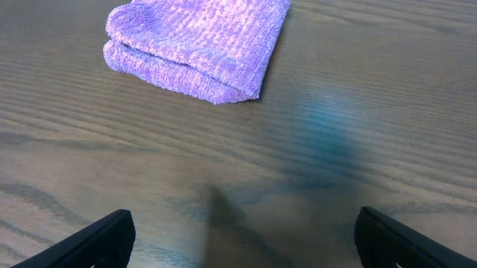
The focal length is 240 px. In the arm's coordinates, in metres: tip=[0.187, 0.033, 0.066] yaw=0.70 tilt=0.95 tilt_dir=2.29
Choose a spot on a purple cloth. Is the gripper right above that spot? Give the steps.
Purple cloth: pixel (194, 45)
Spot straight below the gripper: (241, 238)
Offset right in the image ≈ -0.041 m
Offset up in the image ≈ 0.155 m
Image right, in the arm's axes = (cos(yaw), sin(yaw)) = (cos(0.70), sin(0.70)) = (0.765, 0.644)
Image up, in the arm's axes = (-sin(yaw), cos(yaw)) = (-0.644, 0.765)
Move = offset right · image right + offset up · image up = -0.041 · (0.765, 0.644) + 0.155 · (-0.644, 0.765) = (-0.131, 0.092) m
Target = tip + move = (0.187, 0.033) + (-0.131, 0.092) = (0.056, 0.125) m
Length of the move = √((-0.131)² + 0.092²) = 0.160 m
Lined up (within 0.02 m)? 0.160 ≥ 0.02, so no
